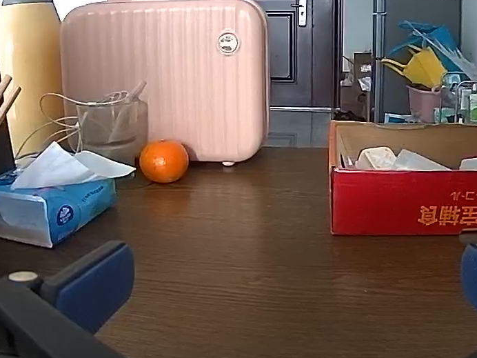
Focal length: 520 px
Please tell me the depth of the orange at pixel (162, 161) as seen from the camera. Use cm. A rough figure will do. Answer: 65
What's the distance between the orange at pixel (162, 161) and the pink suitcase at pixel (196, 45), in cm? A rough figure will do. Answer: 17
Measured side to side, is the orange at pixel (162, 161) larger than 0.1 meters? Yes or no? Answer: No.
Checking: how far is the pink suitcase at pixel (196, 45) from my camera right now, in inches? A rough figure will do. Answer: 27
